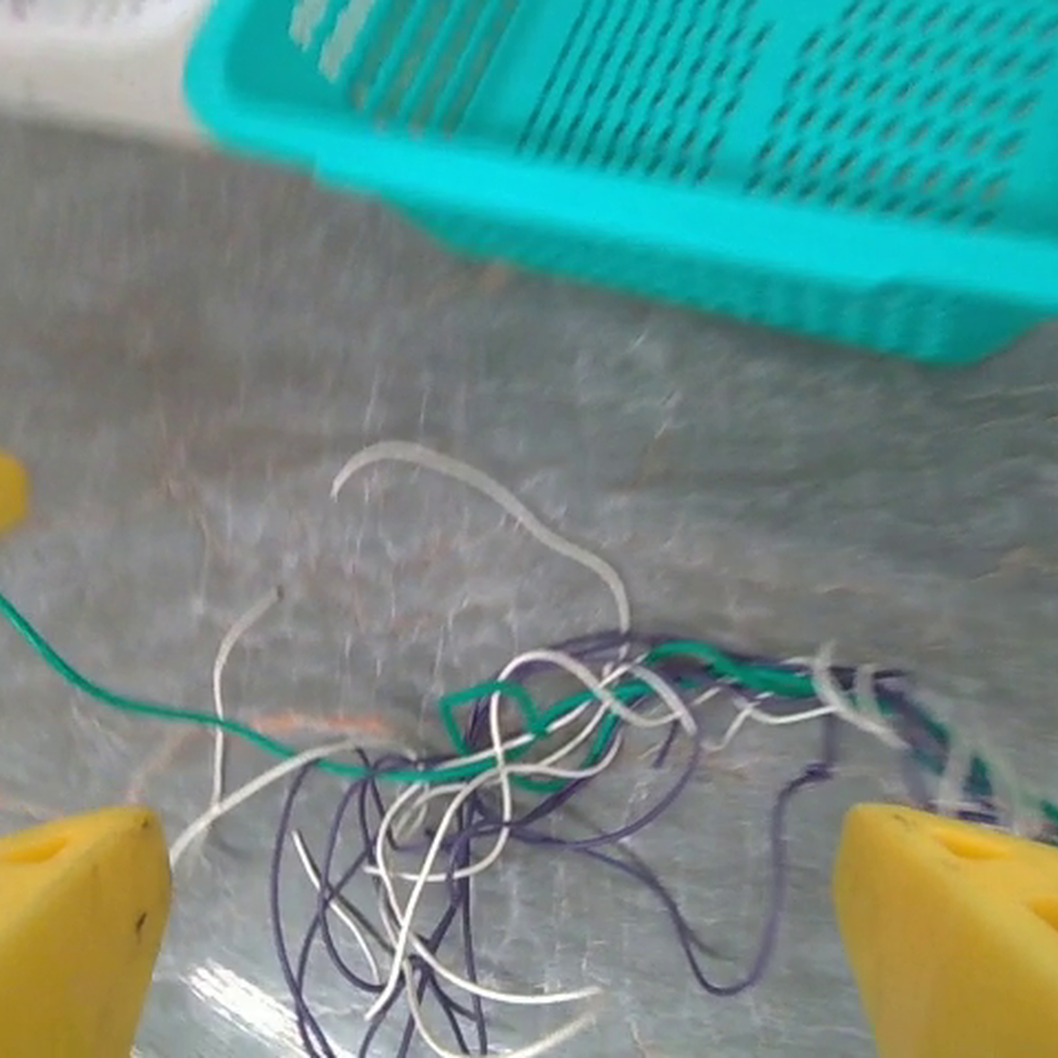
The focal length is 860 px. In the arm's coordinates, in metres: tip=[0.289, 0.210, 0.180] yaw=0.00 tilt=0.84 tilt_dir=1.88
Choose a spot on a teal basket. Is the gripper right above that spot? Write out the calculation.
Teal basket: at (911, 177)
Going straight down, the gripper lands at: (683, 829)
Gap right in the image ≈ 0.086 m
Gap up in the image ≈ 0.197 m
Image right, in the arm's axes = (cos(yaw), sin(yaw)) = (cos(0.00), sin(0.00)) = (1.000, 0.000)
Image up, in the arm's axes = (-sin(yaw), cos(yaw)) = (0.000, 1.000)
Move = gap right × image right + gap up × image up = 0.086 × (1.000, 0.000) + 0.197 × (0.000, 1.000) = (0.086, 0.197) m
Goal = tip + move = (0.289, 0.210) + (0.086, 0.197) = (0.375, 0.407) m
Distance to move = √(0.086² + 0.197²) = 0.215 m
Lined up (within 0.02 m)? 0.215 ≥ 0.02, so no
